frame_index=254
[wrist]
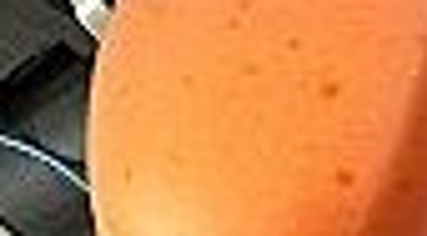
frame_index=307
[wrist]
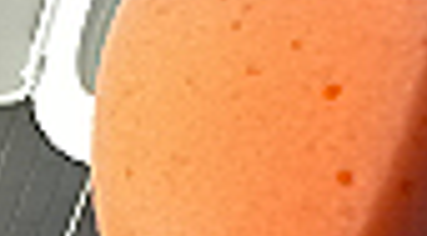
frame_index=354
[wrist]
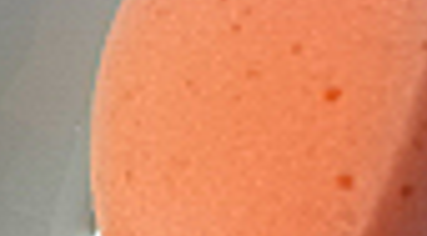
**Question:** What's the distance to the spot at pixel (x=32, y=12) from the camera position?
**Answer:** 25.9 cm

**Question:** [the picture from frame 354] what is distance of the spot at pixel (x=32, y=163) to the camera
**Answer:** 28.2 cm

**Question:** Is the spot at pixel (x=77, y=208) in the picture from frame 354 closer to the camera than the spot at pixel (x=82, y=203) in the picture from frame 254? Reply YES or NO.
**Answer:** NO

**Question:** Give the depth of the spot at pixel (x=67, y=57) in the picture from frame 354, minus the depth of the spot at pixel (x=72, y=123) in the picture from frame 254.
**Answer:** 4.9 cm

